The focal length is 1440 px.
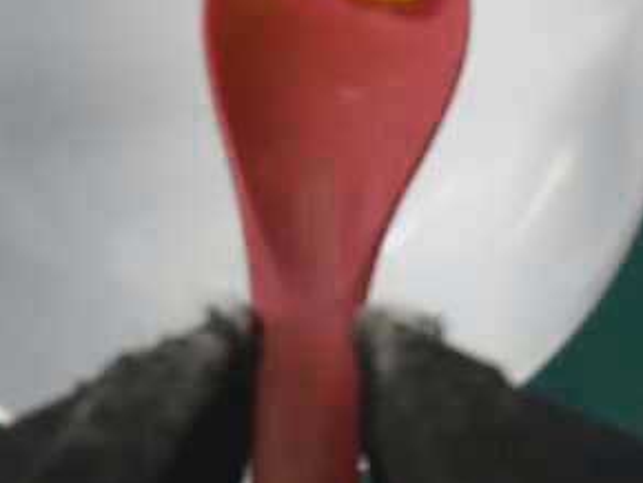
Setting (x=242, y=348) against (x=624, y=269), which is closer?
(x=242, y=348)

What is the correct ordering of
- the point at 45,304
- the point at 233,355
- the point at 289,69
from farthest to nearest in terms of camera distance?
1. the point at 45,304
2. the point at 289,69
3. the point at 233,355

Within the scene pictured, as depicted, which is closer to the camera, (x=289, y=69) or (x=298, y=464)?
(x=298, y=464)

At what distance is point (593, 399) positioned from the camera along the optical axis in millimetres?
312

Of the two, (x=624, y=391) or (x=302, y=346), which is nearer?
(x=302, y=346)

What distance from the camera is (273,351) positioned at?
0.487 ft

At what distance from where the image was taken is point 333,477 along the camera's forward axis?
13.8 cm

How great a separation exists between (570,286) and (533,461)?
0.16 meters

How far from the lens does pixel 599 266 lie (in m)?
0.25

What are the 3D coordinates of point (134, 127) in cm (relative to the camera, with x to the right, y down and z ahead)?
(-3.9, -2.4, 30.4)

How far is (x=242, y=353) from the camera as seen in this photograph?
0.14m

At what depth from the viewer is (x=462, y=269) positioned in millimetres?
283

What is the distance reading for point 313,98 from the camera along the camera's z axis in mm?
163

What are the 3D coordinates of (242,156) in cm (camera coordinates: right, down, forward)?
(-0.9, -0.9, 16.0)

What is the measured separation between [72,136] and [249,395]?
0.17 metres

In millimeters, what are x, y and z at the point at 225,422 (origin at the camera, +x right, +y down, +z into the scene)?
(-9, 17, 132)

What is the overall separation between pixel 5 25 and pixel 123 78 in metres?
0.03

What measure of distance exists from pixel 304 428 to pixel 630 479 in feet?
0.17

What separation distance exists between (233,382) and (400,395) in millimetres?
23

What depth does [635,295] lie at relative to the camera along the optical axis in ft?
1.03

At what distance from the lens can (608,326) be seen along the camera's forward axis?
314 millimetres

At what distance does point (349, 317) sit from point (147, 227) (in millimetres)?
156

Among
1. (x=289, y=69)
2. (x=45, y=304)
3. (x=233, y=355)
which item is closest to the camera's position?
(x=233, y=355)
